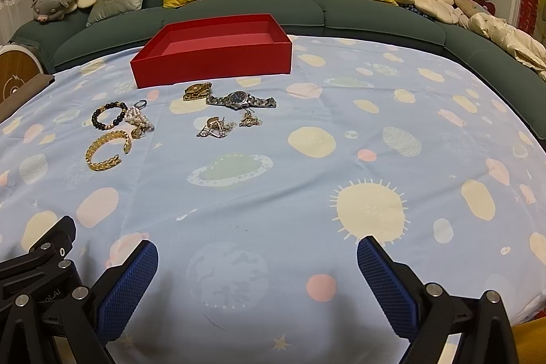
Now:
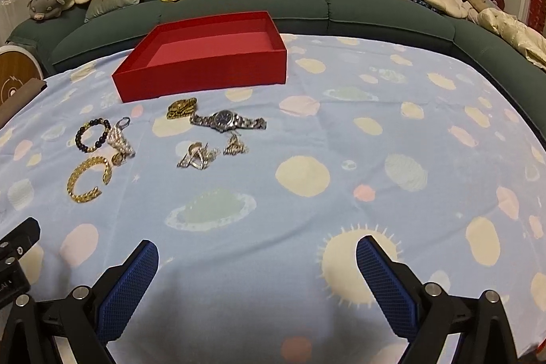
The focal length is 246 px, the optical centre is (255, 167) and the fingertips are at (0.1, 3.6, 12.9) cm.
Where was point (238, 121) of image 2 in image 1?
[251, 100]
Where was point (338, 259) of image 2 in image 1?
[350, 207]
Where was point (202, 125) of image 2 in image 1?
[217, 104]
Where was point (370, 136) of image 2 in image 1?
[369, 113]
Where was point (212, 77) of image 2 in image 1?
[223, 66]
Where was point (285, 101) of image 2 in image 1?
[291, 86]
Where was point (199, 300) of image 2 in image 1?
[223, 241]
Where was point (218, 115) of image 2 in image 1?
[232, 95]
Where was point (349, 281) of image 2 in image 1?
[363, 224]
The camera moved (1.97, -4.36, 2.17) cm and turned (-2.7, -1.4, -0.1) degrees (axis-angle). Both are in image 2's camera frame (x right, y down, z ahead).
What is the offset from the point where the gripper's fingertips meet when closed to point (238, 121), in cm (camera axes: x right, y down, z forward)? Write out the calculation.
Same point in image 1: (251, 100)
Lens distortion: small
With the camera's turn undone = (251, 100) rotated by (2.7, 1.4, 0.1) degrees = (257, 87)
Disparity in y = 87 - 121 = -34 px
Pixels from centre = 87 - 167 = -80 px
Depth = (focal length × move down - pixels from centre × move ahead) / disparity = (246 × (-4.36) - (-80) × 2.17) / (-34) = (-1072.56 - (-173.6)) / (-34) = -898.96 / (-34) = 26.4 cm
Right of the camera = (x - centre x) × depth / focal length = (238 - 255) × 26.4 / 246 = -1.8 cm
Down from the camera = (y - centre y) × depth / focal length = (121 - 167) × 26.4 / 246 = -4.9 cm
Offset = (right, down, depth) - fingertips = (-1.8, -4.9, 26.4) - (0.1, 3.6, 12.9) = (-1.9, -8.5, 13.5) cm
Is that point where the fingertips would close? no
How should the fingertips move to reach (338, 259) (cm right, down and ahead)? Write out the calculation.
Same point in image 1: (350, 207)
Lens distortion: too large to triangulate
Depth by eye ≈ 15.8 cm
Right of the camera ≈ 5.9 cm
Down from the camera ≈ 6.5 cm
Offset = (right, down, depth) - fingertips = (5.9, 6.5, 15.8) - (0.1, 3.6, 12.9) = (5.8, 2.9, 2.9) cm
Is that point where the fingertips would close? no
